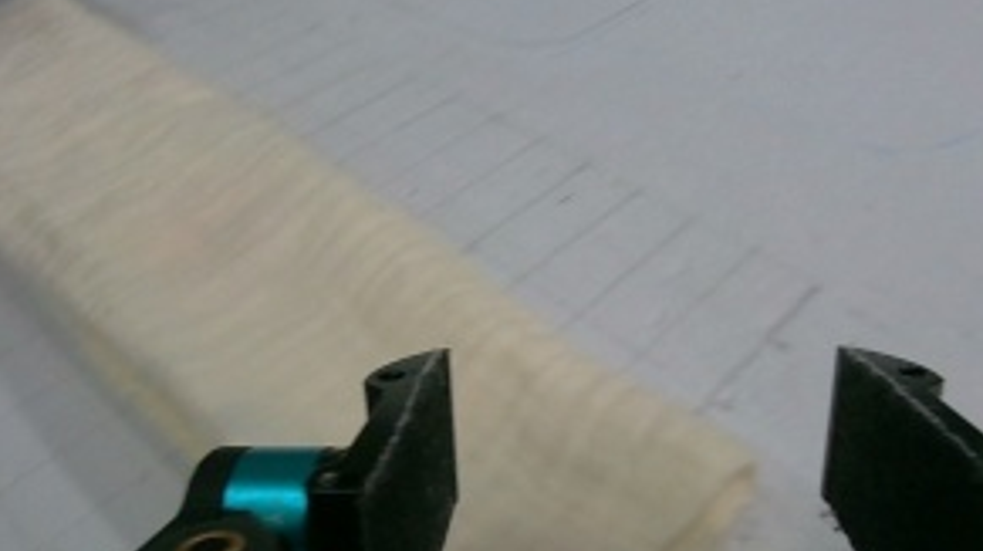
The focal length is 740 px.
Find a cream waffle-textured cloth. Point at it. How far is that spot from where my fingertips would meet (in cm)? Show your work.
Where the fingertips would meet: at (624, 420), depth ≈ 11.2 cm
Cream waffle-textured cloth: at (238, 278), depth ≈ 16.6 cm
Ahead = object depth - fingertip depth = 16.6 - 11.2 = 5.4 cm
Right of the fingertips ≈ -8.3 cm
Down from the fingertips ≈ -2.9 cm
Straight-line distance = √(ahead² + right² + down²) = √(5.4² + (-8.3)² + (-2.9)²) = 10.3 cm
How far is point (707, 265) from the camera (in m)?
0.191
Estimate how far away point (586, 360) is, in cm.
15.2
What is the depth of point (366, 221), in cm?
17.0
